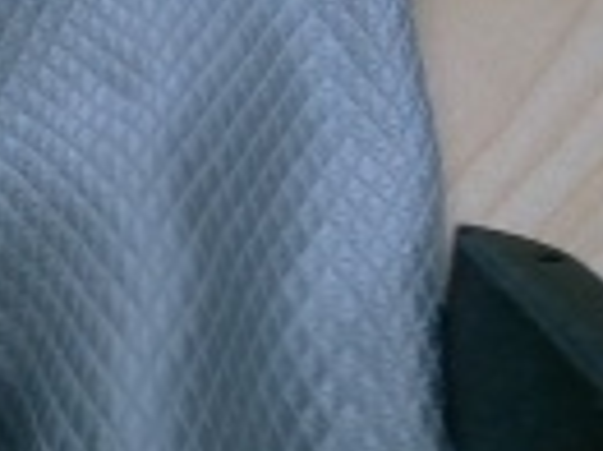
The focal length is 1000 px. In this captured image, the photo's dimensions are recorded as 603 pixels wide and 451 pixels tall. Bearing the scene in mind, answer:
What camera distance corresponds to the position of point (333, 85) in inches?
4.38

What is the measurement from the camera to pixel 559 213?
12.9 centimetres

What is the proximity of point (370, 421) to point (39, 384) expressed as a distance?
3.1 centimetres

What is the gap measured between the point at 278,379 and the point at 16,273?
0.027 metres

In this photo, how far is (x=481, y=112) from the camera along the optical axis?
13.4 cm

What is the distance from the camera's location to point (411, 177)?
4.22 inches

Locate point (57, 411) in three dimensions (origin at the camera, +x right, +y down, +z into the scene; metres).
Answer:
(-0.022, 0.017, 0.089)

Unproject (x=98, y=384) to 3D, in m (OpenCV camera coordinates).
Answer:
(-0.019, 0.015, 0.090)

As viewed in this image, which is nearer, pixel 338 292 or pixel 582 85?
pixel 338 292

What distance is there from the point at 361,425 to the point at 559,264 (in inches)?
0.88

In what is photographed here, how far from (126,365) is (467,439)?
0.031m

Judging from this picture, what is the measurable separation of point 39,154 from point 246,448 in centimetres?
3.6

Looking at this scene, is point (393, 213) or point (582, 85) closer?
point (393, 213)

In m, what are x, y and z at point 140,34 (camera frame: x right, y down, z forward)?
(-0.018, -0.021, 0.109)

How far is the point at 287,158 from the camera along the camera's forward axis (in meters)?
0.105

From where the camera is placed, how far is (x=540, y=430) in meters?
0.081

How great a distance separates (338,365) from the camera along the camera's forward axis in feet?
0.315

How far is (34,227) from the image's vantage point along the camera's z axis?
0.096 metres

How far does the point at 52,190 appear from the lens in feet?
0.322
